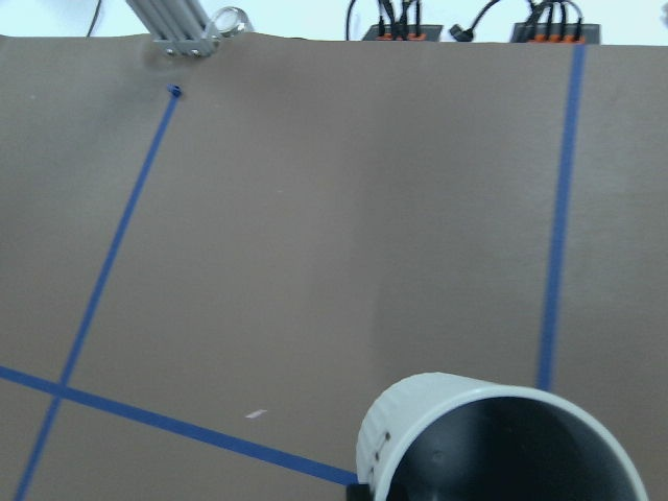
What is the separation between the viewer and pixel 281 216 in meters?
0.43

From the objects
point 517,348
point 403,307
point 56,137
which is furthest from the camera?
point 56,137

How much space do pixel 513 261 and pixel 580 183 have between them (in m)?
0.08

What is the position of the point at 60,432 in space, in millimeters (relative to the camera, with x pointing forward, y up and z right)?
(412, -157, -235)

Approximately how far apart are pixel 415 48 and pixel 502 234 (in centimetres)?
20.7

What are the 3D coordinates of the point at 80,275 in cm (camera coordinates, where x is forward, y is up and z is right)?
(46.5, -2.5, -24.5)

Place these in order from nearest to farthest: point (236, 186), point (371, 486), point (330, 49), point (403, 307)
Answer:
1. point (371, 486)
2. point (403, 307)
3. point (236, 186)
4. point (330, 49)

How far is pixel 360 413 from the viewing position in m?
0.36

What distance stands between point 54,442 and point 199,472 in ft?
0.46

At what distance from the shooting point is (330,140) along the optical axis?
45.0cm

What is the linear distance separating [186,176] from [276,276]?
0.486 ft

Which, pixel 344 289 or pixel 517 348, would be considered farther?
pixel 344 289

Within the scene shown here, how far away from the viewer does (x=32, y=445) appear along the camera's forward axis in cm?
41.3

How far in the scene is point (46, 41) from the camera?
0.61 m

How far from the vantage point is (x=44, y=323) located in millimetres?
455

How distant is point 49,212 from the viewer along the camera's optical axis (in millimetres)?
503

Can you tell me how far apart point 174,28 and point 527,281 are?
1.389ft

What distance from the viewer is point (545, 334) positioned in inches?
13.65

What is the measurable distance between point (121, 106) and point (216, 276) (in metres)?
0.24

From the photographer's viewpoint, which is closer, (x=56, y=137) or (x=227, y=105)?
(x=227, y=105)

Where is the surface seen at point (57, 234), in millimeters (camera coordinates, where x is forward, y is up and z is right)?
(490, 15, -282)

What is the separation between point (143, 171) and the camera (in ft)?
1.61

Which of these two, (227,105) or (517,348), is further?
(227,105)
